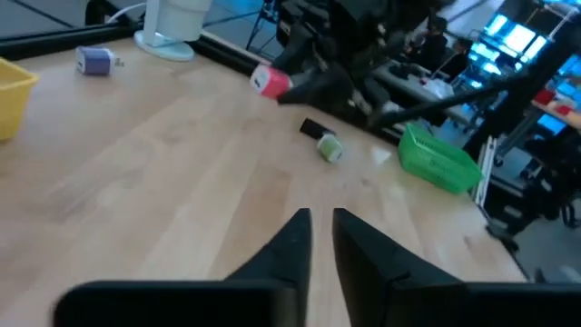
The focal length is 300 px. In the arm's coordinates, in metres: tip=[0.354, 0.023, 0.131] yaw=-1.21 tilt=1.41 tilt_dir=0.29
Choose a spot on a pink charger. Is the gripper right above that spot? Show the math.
Pink charger: pixel (270, 83)
Where the gripper would land: below the picture
Offset right in the picture ≈ -0.029 m
Offset up in the picture ≈ 0.224 m
Picture right, in the arm's axes = (cos(yaw), sin(yaw)) = (cos(-1.21), sin(-1.21)) = (0.353, -0.936)
Picture up, in the arm's axes = (-sin(yaw), cos(yaw)) = (0.936, 0.353)
Move = offset right × picture right + offset up × picture up = -0.029 × (0.353, -0.936) + 0.224 × (0.936, 0.353) = (0.199, 0.106) m
Target = tip + move = (0.354, 0.023) + (0.199, 0.106) = (0.553, 0.129) m
Length of the move = √(0.199² + 0.106²) = 0.225 m
Lined up (within 0.02 m)? 0.225 ≥ 0.02, so no
